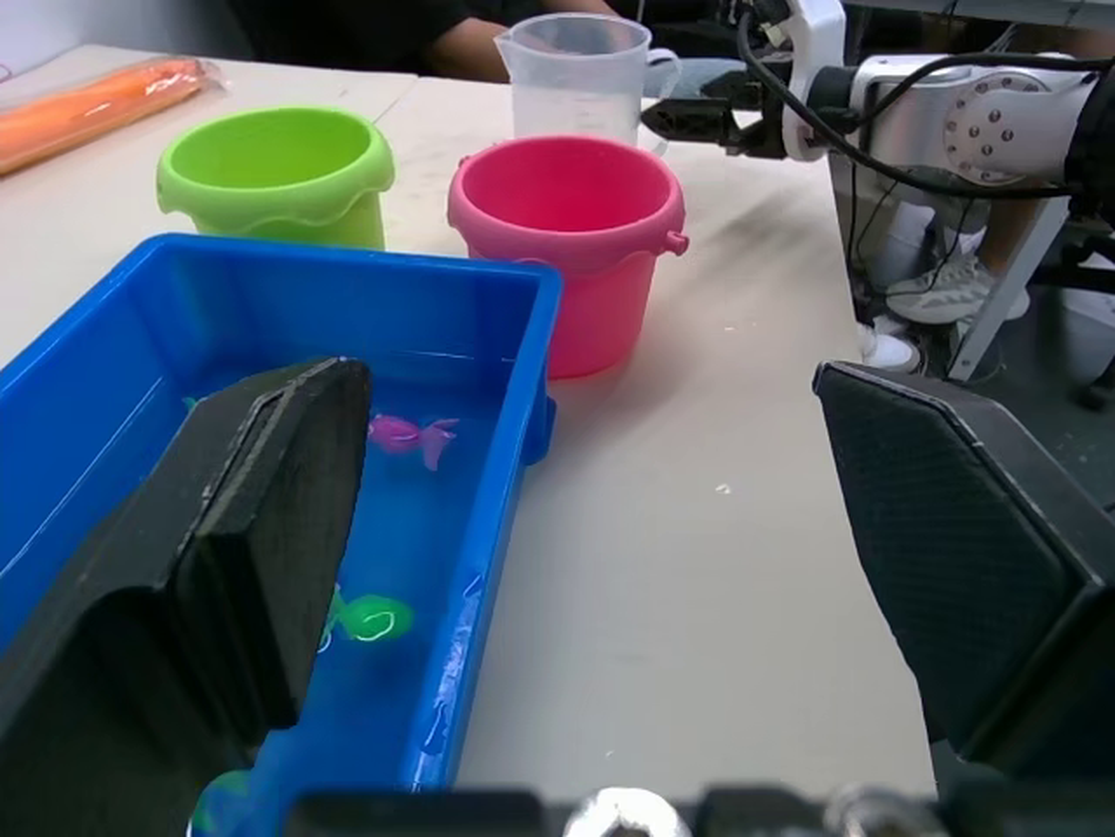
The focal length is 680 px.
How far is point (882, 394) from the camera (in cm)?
8.1
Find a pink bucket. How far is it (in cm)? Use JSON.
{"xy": [589, 208], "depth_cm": 39.0}
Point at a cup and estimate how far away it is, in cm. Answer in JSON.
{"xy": [272, 190], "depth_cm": 32.2}
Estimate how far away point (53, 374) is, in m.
0.257
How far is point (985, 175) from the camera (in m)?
0.381
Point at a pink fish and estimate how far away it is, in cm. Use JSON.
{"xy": [396, 436], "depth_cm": 32.0}
